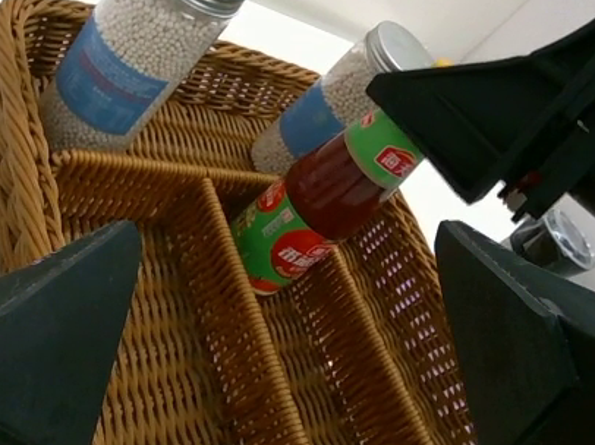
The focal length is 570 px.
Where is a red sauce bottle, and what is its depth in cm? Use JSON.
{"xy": [334, 188], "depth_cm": 29.6}
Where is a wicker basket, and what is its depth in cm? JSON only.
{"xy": [311, 397], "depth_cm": 34.8}
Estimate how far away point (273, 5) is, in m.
0.728
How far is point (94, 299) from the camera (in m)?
0.120
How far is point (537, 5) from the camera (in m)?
0.875
